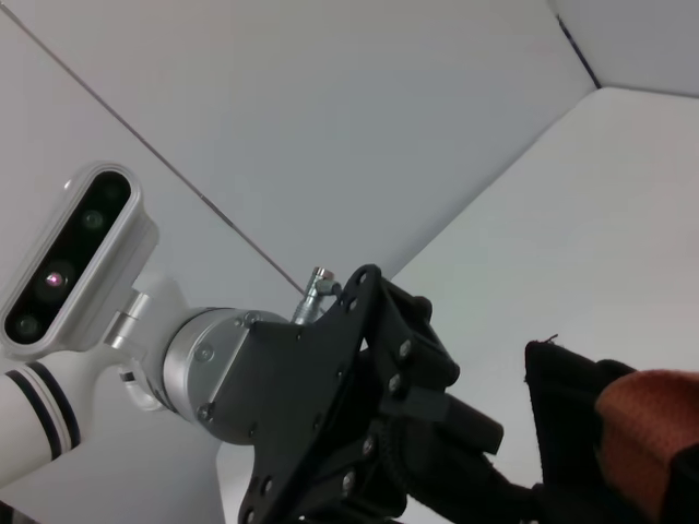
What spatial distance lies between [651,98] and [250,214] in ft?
1.37

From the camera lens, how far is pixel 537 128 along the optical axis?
2.507 ft

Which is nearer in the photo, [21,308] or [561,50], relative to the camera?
[21,308]

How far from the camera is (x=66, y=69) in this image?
59.8 centimetres

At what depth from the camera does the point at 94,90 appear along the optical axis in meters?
0.61

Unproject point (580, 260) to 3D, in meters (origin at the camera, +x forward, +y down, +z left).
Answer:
(0.559, -0.003, -0.188)

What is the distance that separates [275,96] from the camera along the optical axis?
2.181ft

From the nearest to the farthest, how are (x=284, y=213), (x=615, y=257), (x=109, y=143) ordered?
1. (x=615, y=257)
2. (x=109, y=143)
3. (x=284, y=213)

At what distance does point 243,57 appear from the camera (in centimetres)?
64.2

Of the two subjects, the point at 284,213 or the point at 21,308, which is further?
the point at 284,213

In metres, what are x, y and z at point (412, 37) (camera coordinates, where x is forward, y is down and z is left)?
(0.688, -0.234, -0.057)

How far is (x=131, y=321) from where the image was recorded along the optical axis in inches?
12.06

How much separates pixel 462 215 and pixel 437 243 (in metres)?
0.04

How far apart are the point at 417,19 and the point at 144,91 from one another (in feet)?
0.93

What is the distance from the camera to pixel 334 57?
2.197 feet

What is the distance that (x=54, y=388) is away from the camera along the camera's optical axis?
36.6cm

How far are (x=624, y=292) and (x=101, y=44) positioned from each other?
1.619ft

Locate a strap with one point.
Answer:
(655, 419)
